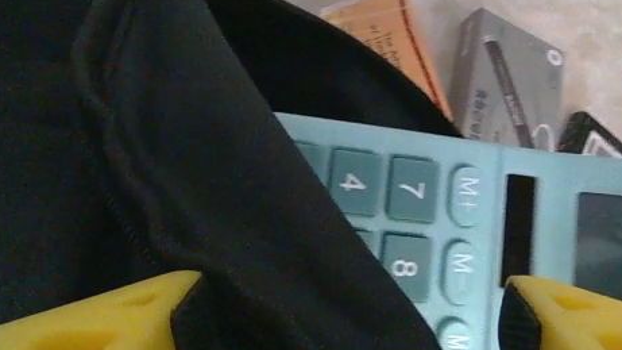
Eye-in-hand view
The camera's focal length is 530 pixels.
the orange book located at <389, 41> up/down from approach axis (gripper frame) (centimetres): 5 down
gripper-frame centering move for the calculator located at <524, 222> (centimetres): 5 to the right / 3 down
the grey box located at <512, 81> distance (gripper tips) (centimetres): 33
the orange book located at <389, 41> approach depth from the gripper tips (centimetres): 29
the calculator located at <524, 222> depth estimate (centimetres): 15
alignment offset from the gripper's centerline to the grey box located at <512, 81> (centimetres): 12 to the right / 9 down
